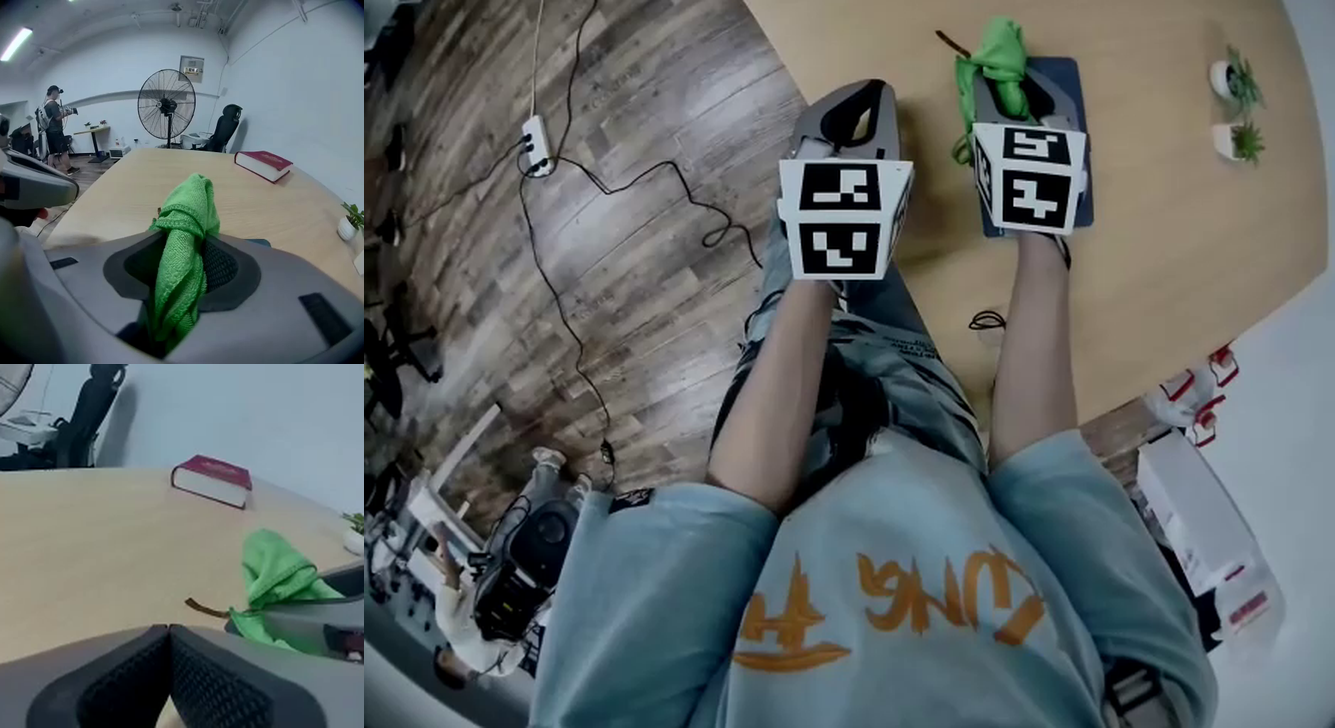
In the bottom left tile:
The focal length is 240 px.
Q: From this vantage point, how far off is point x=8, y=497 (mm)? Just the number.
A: 298
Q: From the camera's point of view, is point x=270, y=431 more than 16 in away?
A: yes
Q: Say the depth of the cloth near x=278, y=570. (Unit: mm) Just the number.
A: 187
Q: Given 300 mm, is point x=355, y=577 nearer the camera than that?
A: yes
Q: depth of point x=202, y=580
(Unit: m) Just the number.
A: 0.272
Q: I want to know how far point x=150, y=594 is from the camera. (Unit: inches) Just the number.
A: 9.2
